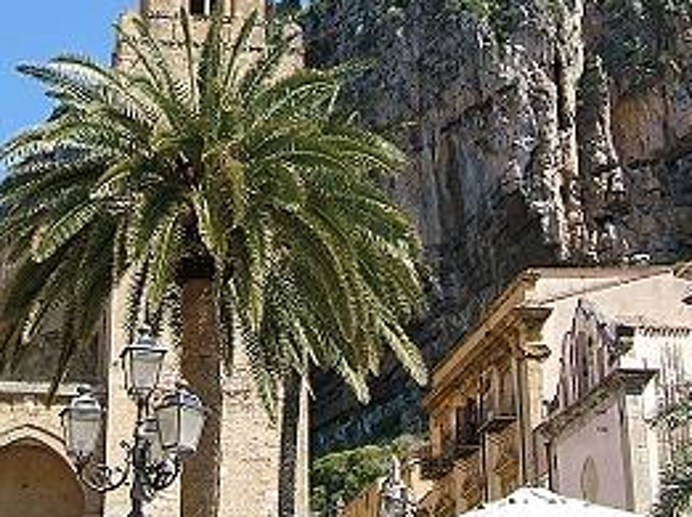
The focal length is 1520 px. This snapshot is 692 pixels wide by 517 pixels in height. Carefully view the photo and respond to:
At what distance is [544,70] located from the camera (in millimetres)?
69442

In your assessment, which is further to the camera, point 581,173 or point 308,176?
point 581,173

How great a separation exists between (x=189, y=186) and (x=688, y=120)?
51.2 meters

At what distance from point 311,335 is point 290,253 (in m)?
1.88

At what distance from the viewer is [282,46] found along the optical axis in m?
19.9

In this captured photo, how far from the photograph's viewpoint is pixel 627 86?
68.7 meters

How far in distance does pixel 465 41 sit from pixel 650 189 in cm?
1149

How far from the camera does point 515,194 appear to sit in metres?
65.8

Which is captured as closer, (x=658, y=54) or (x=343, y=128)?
(x=343, y=128)

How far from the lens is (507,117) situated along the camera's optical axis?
6758cm

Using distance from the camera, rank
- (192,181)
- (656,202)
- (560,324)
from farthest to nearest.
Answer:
1. (656,202)
2. (560,324)
3. (192,181)

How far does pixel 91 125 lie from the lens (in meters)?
18.6

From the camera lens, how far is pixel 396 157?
20240 mm

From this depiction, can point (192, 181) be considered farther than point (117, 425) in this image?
No

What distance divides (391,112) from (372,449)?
1746 cm

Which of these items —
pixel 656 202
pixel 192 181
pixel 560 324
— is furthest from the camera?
pixel 656 202

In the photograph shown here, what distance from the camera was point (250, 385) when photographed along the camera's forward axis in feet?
132

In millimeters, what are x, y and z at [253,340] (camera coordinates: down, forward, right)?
(1049, 19609, -1194)

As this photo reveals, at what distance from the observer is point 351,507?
185 feet

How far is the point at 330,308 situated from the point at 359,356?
0.78 m

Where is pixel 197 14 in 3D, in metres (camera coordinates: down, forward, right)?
(-7.79, 48.09, -4.74)

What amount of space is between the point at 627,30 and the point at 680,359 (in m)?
42.3

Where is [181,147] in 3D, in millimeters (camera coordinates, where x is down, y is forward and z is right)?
(-1329, 18052, -1962)
